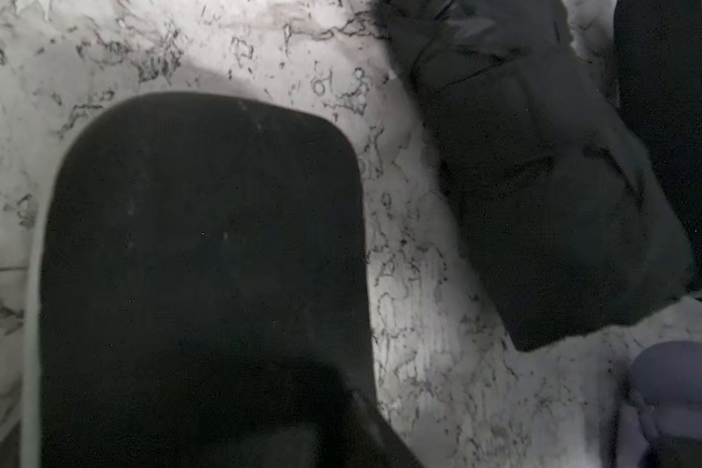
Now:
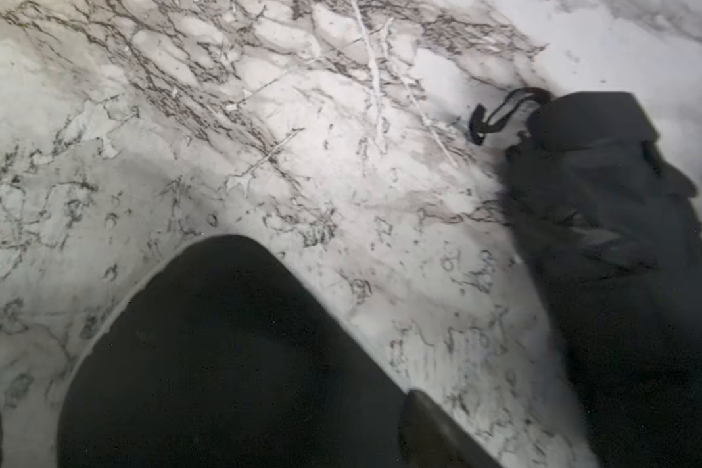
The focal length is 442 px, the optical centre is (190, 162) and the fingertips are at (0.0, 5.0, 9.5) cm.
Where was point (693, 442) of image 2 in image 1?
[552, 227]
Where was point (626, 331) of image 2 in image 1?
[501, 126]
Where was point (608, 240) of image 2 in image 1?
[483, 29]
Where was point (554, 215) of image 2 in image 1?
[429, 11]
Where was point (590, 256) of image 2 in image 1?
[465, 50]
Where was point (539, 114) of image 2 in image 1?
out of view
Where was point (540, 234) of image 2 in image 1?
[415, 38]
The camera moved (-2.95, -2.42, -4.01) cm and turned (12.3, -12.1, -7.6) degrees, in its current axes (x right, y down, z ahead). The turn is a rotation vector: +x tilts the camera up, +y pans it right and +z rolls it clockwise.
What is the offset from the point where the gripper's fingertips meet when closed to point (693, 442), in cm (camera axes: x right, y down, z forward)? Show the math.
Same point in image 1: (552, 227)
Lens distortion: small
With the camera's turn undone = (552, 227) rotated by (-12.3, 12.1, 7.6) degrees = (763, 432)
Shift in x = 763 - 693 = 70 px
Pixels from centre = 763 - 190 = 573 px
Depth = (focal length × move right - pixels from centre × move ahead) / shift = (442 × (-2.95) - 573 × (-4.01)) / 70 = (-1303.9 - (-2297.73)) / 70 = 993.83 / 70 = 14.2 cm
Right of the camera ≈ 16.2 cm
Down from the camera ≈ 8.4 cm
From the fingertips = (right, down, depth) - fingertips = (16.2, 8.4, 14.2) - (0.0, 5.0, 9.5) = (16.2, 3.4, 4.7) cm
Between the fingers? no
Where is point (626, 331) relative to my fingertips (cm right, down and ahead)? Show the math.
Same point in image 1: (501, 126)
Lens distortion: small, but non-square pixels can throw off triangulation
Depth by eye ≈ 15.7 cm
Right of the camera ≈ 15.5 cm
Down from the camera ≈ 5.6 cm
From the fingertips = (right, down, depth) - fingertips = (15.5, 5.6, 15.7) - (0.0, 5.0, 9.5) = (15.5, 0.6, 6.2) cm
Between the fingers? no
